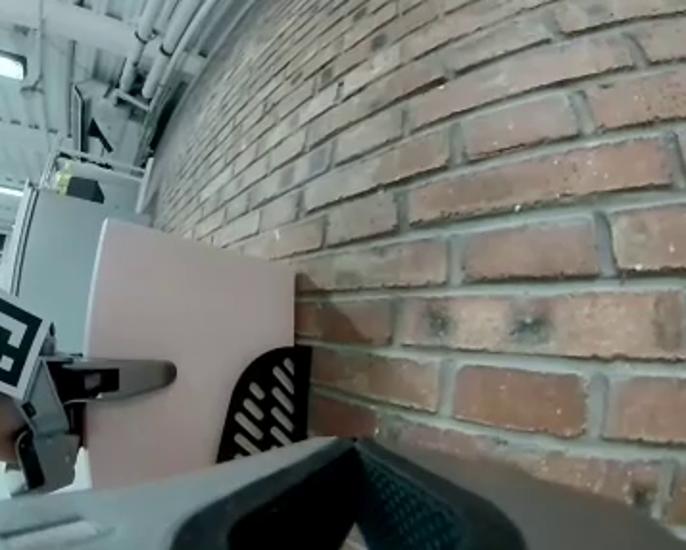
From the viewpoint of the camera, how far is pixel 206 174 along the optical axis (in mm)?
863

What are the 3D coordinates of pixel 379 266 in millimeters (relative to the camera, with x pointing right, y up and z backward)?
(40, 10, -315)

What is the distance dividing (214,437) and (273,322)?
0.15m

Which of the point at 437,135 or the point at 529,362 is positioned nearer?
the point at 529,362

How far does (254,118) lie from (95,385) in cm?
67.0

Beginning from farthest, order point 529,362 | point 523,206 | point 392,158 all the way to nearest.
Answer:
point 392,158 > point 523,206 > point 529,362

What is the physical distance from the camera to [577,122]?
0.621ft

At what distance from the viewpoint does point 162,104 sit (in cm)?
185.2

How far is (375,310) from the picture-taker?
12.12 inches

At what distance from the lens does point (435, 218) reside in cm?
27.6

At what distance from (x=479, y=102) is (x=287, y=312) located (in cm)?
32.8

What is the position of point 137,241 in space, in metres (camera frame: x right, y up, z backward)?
(-0.205, 0.036, -0.258)

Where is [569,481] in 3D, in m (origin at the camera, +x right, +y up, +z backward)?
(0.167, -0.151, -0.150)

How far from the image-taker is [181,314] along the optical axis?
0.28 metres

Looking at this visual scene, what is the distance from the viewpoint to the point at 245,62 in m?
0.85

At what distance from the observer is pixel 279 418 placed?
319 mm

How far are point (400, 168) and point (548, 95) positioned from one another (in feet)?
0.55

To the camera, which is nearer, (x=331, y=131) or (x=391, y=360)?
(x=391, y=360)

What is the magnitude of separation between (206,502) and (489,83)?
36.9 cm

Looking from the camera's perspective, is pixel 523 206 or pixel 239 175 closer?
pixel 523 206

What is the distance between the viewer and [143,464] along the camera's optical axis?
0.704ft

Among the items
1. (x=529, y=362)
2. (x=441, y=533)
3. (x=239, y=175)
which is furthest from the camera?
(x=239, y=175)

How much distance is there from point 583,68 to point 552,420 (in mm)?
302
